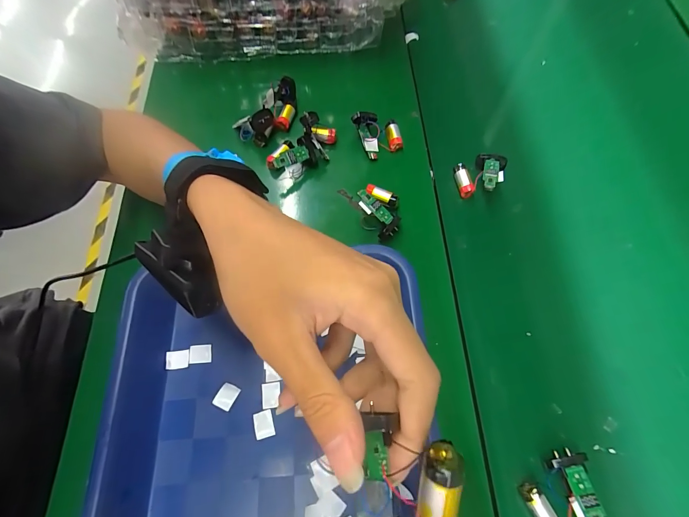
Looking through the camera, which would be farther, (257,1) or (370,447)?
(257,1)

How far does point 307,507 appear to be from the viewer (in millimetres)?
257

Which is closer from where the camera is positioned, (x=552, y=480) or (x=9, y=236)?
(x=552, y=480)

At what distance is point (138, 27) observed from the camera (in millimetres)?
401

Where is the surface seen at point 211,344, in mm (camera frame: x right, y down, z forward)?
(-119, 78, 302)

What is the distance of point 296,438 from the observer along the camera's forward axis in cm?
27.6

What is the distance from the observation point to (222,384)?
0.290 m

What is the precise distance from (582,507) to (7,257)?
30.29 inches

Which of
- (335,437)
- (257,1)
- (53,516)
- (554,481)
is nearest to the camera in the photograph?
(335,437)

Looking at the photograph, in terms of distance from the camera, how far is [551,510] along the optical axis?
0.256 m

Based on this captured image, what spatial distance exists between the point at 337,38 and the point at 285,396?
451 mm

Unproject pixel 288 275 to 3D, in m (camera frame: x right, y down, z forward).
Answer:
(-0.025, 0.008, 0.150)

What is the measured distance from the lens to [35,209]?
259mm

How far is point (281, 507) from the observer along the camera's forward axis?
25.7 cm

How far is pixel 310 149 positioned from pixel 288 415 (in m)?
0.273

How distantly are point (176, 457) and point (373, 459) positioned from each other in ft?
0.678

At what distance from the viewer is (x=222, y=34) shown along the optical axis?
1.357 feet

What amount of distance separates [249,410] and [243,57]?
16.94 inches

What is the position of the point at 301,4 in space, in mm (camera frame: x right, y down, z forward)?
(-49, -292, 387)

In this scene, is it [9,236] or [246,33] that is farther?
[9,236]

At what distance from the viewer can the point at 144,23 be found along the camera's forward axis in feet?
1.327

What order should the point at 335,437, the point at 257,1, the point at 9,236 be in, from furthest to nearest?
the point at 9,236 → the point at 257,1 → the point at 335,437

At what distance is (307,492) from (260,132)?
35.1 centimetres
